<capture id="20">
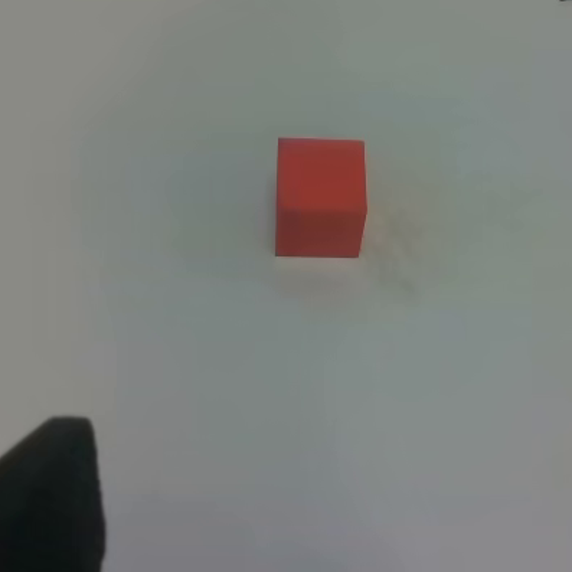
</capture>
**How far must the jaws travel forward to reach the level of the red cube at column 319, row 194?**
about 0.216 meters

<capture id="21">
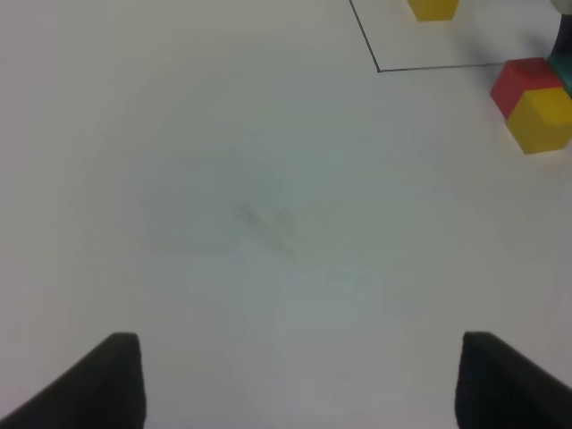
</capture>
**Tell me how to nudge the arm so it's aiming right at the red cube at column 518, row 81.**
0.180 meters to the right, then 0.005 meters up

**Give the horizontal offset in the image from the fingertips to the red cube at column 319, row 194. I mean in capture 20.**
0.016 meters to the left

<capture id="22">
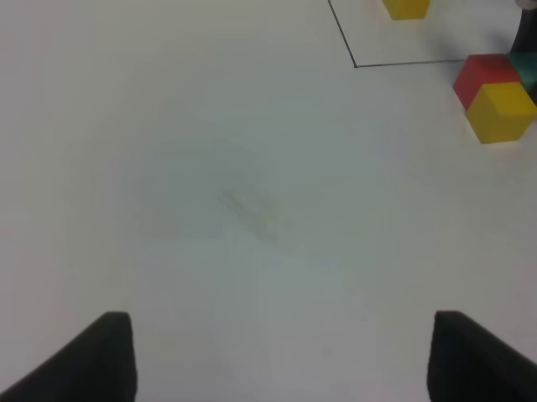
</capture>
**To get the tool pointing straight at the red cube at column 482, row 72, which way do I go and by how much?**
0.177 meters to the right, then 0.007 meters up

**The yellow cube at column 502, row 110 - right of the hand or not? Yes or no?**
yes

